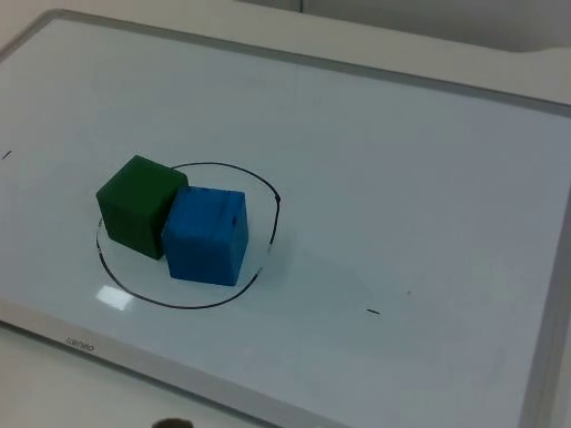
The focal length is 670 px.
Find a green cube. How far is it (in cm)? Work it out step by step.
Pixel: (136, 204)
Opposite edges: (122, 244), (152, 162)
Size in pixels = sqrt((152 - 122)^2 + (244 - 162)^2) = 87 px
Actual size ≈ 6.6 cm
Depth = focal length * actual size / size in pixels = 670 * 6.6 / 87 = 50.8 cm
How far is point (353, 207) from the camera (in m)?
0.537
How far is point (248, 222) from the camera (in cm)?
53.5
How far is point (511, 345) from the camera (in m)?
0.444
